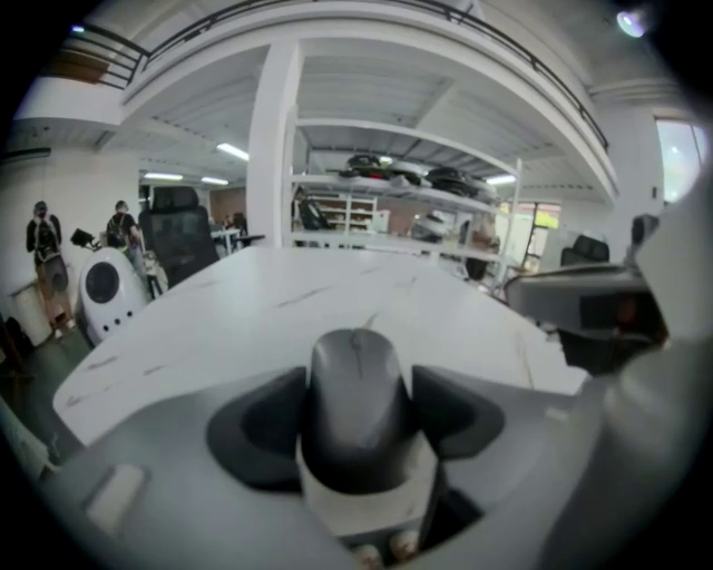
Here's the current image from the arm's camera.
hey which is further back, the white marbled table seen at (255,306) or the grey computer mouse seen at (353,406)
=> The white marbled table
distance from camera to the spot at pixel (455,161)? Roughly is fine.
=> 126 centimetres
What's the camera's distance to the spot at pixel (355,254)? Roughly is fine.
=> 59 centimetres
